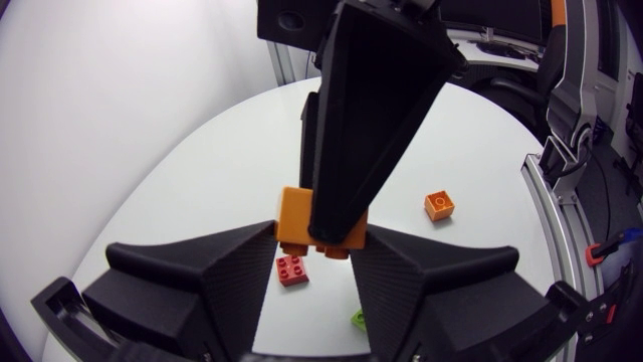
Say which is nearer to the lens: the spot at pixel column 122, row 214 or the spot at pixel column 208, row 28. Answer in a sentence. -> The closer one is the spot at pixel column 122, row 214.
Depth check: which is nearer the camera, the spot at pixel column 456, row 21 or the spot at pixel column 180, row 126? Answer in a sentence. -> The spot at pixel column 180, row 126 is the nearer one.
Tell me the distance between the camera and the spot at pixel column 298, row 160. Tell me briefly. -> Depth: 0.434 m.
Need depth of the spot at pixel column 273, row 353 from the camera. Tell me briefly. -> Estimated at 0.176 m.
Are the camera and the spot at pixel column 486, row 213 more than 0.6 m apart? True or false? -> False
